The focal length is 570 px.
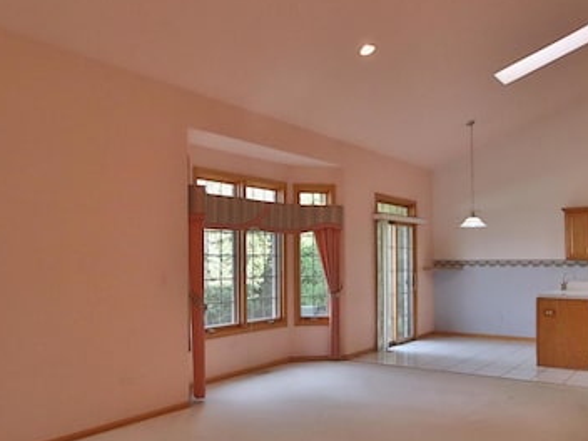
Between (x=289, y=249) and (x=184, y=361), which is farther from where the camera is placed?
(x=289, y=249)

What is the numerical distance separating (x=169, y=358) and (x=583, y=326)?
15.1ft

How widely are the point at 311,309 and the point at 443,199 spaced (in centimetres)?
348

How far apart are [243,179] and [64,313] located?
112 inches

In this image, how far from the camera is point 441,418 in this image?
4.56 meters

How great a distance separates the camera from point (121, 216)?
4548 millimetres

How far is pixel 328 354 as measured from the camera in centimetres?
709

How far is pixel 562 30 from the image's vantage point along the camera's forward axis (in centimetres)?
568

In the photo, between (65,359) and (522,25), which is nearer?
(65,359)

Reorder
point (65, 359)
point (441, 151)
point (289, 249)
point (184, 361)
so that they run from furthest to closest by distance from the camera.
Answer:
point (441, 151) > point (289, 249) > point (184, 361) > point (65, 359)

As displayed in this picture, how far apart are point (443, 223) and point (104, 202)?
633cm

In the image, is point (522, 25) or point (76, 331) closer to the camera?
point (76, 331)

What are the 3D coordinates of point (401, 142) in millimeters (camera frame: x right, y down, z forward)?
(1465, -1049, 7813)

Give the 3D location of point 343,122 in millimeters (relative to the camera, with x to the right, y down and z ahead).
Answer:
(569, -1120, 6637)

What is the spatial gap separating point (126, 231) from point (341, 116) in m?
2.92

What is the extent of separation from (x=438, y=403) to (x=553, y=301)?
2.47 meters

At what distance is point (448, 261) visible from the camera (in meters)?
9.35

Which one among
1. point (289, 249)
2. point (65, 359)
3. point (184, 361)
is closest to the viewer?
point (65, 359)

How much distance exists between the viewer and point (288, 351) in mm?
7059

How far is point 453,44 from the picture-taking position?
5441mm

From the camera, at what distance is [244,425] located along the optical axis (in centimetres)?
444

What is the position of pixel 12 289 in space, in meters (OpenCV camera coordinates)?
(-1.87, 0.46, 3.82)

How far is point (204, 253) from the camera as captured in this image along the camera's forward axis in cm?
576
